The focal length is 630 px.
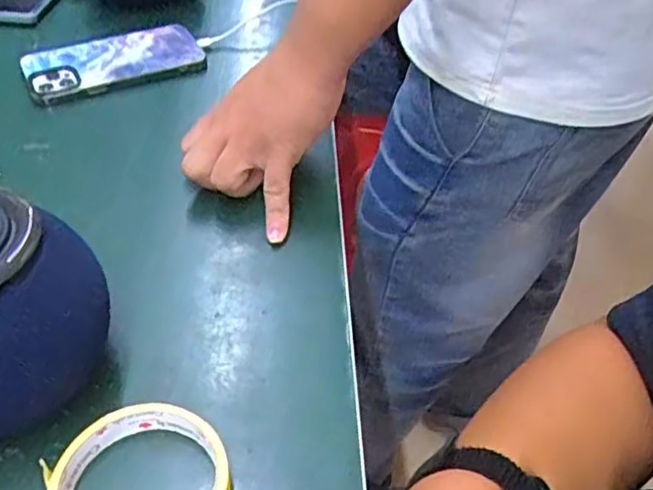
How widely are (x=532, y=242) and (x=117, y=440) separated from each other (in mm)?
551

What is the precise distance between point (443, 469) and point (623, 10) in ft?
1.147

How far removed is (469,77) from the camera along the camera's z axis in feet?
1.846

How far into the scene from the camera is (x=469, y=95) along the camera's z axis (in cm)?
57.1

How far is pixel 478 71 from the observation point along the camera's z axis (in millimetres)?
547

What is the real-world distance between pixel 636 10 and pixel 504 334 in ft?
2.158

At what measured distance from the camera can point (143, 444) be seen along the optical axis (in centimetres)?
35.1

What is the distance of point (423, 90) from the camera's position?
0.612m

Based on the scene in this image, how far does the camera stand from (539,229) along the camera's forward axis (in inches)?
28.91

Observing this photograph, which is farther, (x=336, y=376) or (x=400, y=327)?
(x=400, y=327)

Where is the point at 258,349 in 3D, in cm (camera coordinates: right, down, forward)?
(-4.3, 6.6, 39.7)

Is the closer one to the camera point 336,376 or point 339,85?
point 336,376

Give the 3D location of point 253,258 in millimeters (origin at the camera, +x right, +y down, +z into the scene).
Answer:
(-52, 10, 452)

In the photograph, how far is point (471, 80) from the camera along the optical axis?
0.559 m

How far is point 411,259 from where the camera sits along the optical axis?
2.354ft

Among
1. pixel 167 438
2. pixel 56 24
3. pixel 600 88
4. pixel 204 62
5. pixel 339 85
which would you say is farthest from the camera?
pixel 56 24

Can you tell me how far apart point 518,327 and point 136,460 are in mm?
816

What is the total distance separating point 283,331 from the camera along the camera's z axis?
408mm

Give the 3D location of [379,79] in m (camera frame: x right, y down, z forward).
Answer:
(0.090, -0.277, 1.072)

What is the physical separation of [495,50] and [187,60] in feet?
0.918

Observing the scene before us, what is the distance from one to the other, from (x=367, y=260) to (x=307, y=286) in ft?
1.051

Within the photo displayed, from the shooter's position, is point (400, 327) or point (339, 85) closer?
point (339, 85)

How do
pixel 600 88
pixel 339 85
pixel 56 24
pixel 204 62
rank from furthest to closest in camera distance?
pixel 56 24 → pixel 204 62 → pixel 600 88 → pixel 339 85
